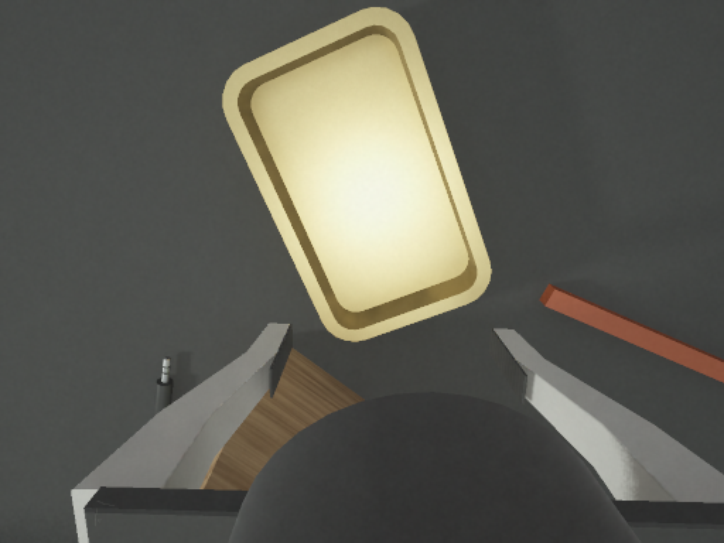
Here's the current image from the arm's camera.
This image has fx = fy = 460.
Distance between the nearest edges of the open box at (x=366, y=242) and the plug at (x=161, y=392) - 0.084 m
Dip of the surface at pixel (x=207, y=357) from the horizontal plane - 0 deg
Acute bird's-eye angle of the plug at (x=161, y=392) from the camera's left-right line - 77 deg
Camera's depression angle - 71 deg
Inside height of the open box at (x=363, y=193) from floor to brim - 0.019 m
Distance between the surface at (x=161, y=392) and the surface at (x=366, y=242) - 0.128 m
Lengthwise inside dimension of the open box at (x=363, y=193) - 0.106 m
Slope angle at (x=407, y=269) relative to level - 0 deg
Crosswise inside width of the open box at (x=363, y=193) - 0.063 m
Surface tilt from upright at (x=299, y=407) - 0 deg
